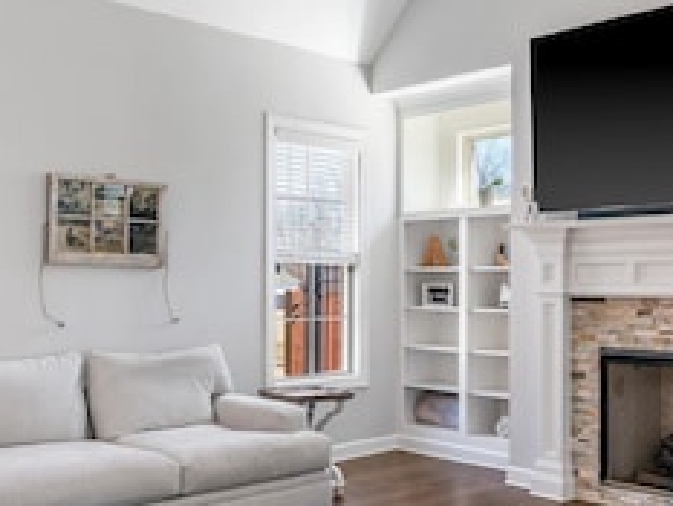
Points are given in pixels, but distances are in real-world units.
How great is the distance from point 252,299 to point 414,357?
1471 millimetres

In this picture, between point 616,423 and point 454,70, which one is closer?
point 616,423

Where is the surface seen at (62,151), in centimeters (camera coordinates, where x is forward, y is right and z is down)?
(494, -148, -54)

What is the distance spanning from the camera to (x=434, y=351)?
6.30 m

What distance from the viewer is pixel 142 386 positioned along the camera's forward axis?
470 cm

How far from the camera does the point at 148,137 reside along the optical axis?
208 inches

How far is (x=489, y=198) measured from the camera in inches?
241

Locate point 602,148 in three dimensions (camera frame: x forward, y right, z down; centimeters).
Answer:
(463, 150, -58)

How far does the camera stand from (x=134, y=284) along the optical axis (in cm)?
521

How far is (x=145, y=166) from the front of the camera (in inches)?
207

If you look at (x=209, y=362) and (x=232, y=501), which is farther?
(x=209, y=362)

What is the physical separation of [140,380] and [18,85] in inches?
66.8

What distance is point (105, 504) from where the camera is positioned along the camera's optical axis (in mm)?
3802

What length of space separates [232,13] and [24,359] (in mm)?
2445

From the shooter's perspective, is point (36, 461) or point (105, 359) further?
point (105, 359)

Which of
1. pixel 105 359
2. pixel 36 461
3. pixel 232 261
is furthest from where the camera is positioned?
pixel 232 261

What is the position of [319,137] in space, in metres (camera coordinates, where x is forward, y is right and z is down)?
(6.09, -0.09, -0.80)

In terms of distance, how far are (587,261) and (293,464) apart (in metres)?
2.01

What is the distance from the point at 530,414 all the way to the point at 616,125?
182 cm

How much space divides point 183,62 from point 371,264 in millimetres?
1940

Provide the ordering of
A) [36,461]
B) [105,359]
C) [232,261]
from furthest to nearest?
[232,261] → [105,359] → [36,461]

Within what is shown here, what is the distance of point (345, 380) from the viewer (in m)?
6.13

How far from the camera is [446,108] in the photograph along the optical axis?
6.27 m
